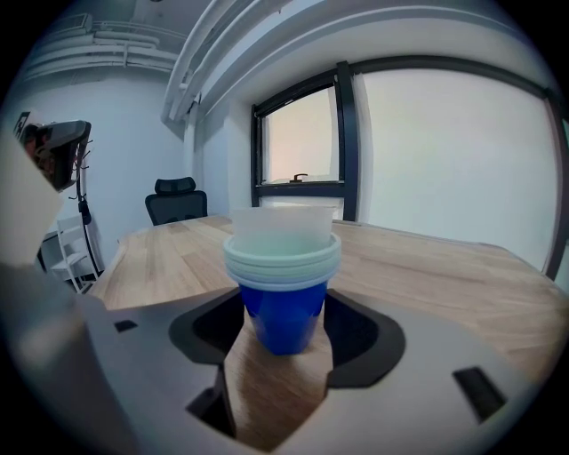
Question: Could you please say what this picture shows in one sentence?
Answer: The picture shows a wide-angle view of a gripper with a stack of blue, pale green and whitish cups between its jaws at a wooden table in a bright room.

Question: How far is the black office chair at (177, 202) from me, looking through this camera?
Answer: About 0.940 metres

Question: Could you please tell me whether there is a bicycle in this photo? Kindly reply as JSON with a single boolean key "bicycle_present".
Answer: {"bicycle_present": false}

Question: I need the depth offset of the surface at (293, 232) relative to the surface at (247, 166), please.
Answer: About -1.159 metres

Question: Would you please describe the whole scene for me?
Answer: A gripper holds a stack of cups, blue at the bottom with pale green and translucent white above, over a wooden tabletop. Behind the table are a black office chair, a white wall and large dark-framed windows. White pipes run along the ceiling, and the wide-angle view has dark, rounded corners.

